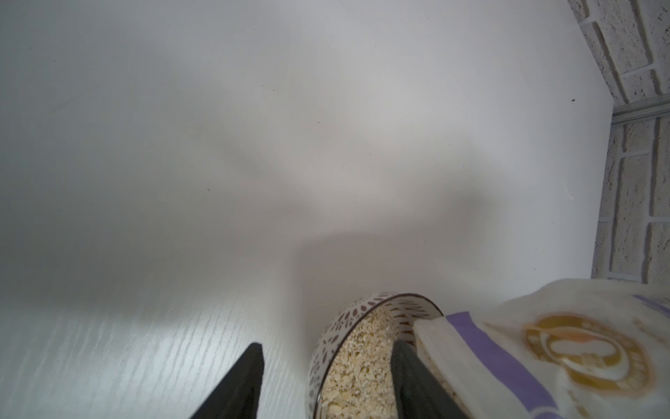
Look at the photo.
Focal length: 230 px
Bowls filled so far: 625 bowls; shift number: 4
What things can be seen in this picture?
Patterned bowl, pale flakes, plastic bag, white table, brick-patterned wall, dark gripper fingers
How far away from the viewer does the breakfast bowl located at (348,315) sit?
Roughly 5.5 inches.
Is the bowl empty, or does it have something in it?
It has something in it
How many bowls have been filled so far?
625 bowls
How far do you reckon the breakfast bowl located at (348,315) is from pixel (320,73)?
Roughly 6.2 inches.
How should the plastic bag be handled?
Grip it gently but firmly and keep any opening facing up so nothing spills out.
